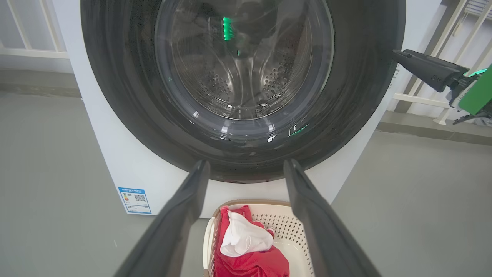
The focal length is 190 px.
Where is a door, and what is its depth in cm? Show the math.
Location: (115, 96)
Endpoints: (102, 91), (385, 91)
Span in the image = 385 − 102 = 283 px
True span ≈ 48.9 cm
Distance = focal length × true span / span in the image = 190 × 48.9 / 283 = 32.8 cm
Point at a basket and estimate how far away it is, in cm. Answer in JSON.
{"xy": [292, 227], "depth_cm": 55.2}
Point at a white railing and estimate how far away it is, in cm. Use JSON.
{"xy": [423, 100], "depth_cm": 138.1}
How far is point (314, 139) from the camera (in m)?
0.383
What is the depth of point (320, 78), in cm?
34.7
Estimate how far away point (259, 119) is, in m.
0.425
